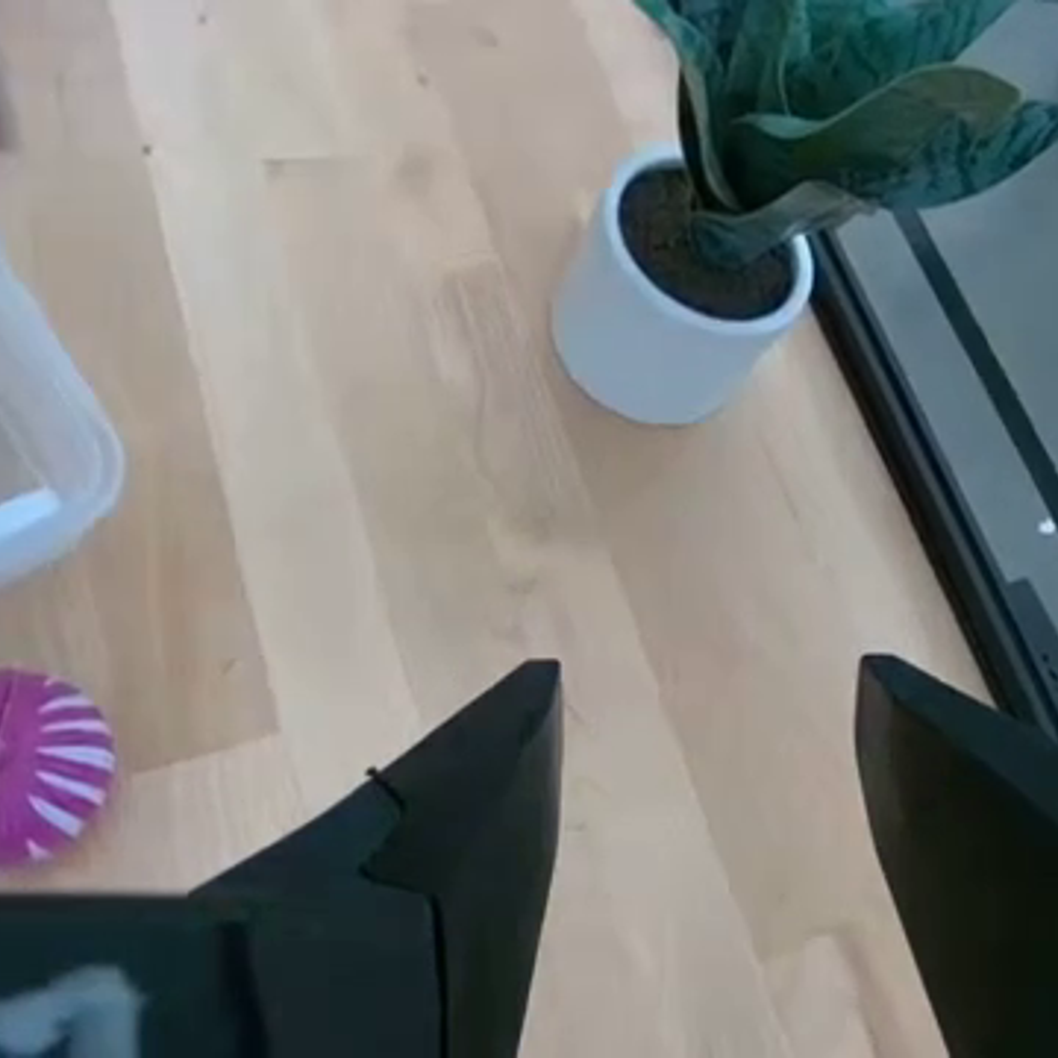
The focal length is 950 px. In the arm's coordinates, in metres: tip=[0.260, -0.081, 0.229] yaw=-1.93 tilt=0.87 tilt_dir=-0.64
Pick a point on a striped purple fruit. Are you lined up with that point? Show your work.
Striped purple fruit: pixel (1, 768)
Where the gripper would land if it went straight down: (415, 900)
Error right in the image ≈ -0.121 m
Error up in the image ≈ 0.025 m
Image right, in the arm's axes = (cos(yaw), sin(yaw)) = (cos(-1.93), sin(-1.93)) = (-0.352, -0.936)
Image up, in the arm's axes = (-sin(yaw), cos(yaw)) = (0.936, -0.352)
Move = error right × image right + error up × image up = -0.121 × (-0.352, -0.936) + 0.025 × (0.936, -0.352) = (0.066, 0.104) m
New position = tip + move = (0.260, -0.081) + (0.066, 0.104) = (0.326, 0.023) m
Length of the move = √(0.066² + 0.104²) = 0.123 m
Lined up (within 0.02 m)? 0.123 ≥ 0.02, so no
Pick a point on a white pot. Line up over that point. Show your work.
White pot: pixel (659, 357)
Where the gripper would land if it went straight down: (415, 900)
Error right in the image ≈ 0.071 m
Error up in the image ≈ 0.205 m
Image right, in the arm's axes = (cos(yaw), sin(yaw)) = (cos(-1.93), sin(-1.93)) = (-0.352, -0.936)
Image up, in the arm's axes = (-sin(yaw), cos(yaw)) = (0.936, -0.352)
Move = error right × image right + error up × image up = 0.071 × (-0.352, -0.936) + 0.205 × (0.936, -0.352) = (0.167, -0.139) m
New position = tip + move = (0.260, -0.081) + (0.167, -0.139) = (0.427, -0.220) m
Length of the move = √(0.167² + (-0.139)²) = 0.217 m
Lined up to begin with (within 0.02 m)? 0.217 ≥ 0.02, so no
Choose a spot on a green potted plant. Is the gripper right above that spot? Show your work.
Green potted plant: pixel (836, 121)
Where the gripper would land if it went straight down: (415, 900)
Error right in the image ≈ 0.068 m
Error up in the image ≈ 0.181 m
Image right, in the arm's axes = (cos(yaw), sin(yaw)) = (cos(-1.93), sin(-1.93)) = (-0.352, -0.936)
Image up, in the arm's axes = (-sin(yaw), cos(yaw)) = (0.936, -0.352)
Move = error right × image right + error up × image up = 0.068 × (-0.352, -0.936) + 0.181 × (0.936, -0.352) = (0.145, -0.127) m
New position = tip + move = (0.260, -0.081) + (0.145, -0.127) = (0.405, -0.208) m
Length of the move = √(0.145² + (-0.127)²) = 0.193 m
Lined up (within 0.02 m)? 0.193 ≥ 0.02, so no
